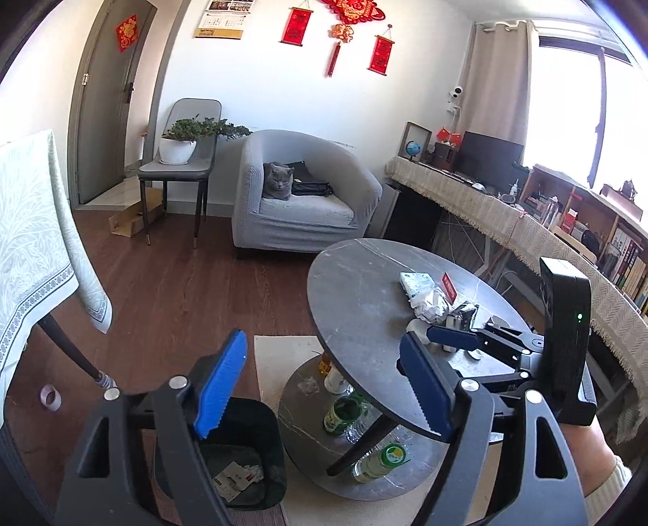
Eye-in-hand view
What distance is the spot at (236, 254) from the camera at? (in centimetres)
130.8
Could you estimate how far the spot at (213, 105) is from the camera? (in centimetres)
120.5
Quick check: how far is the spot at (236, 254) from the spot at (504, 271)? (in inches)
59.2
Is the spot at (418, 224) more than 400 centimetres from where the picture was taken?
No
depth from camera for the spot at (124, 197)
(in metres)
1.561
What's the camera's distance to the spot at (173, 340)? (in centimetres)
75.1
